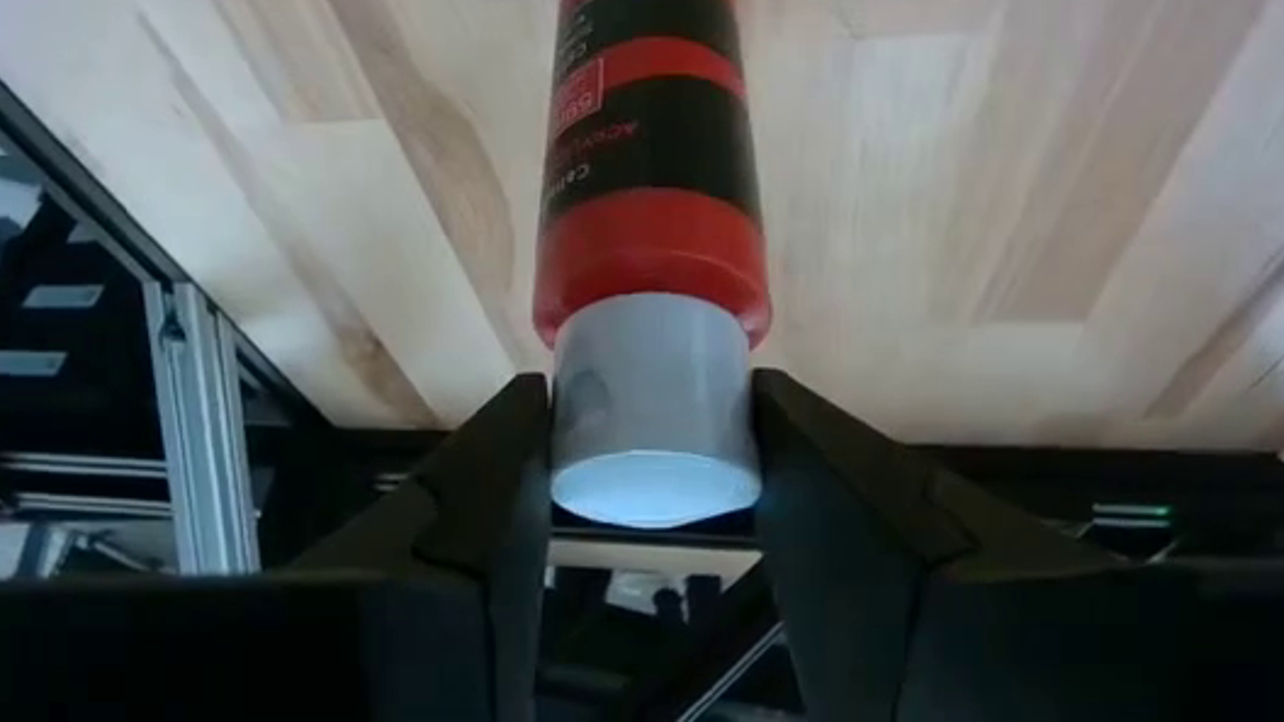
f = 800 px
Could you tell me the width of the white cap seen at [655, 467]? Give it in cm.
2.3 centimeters
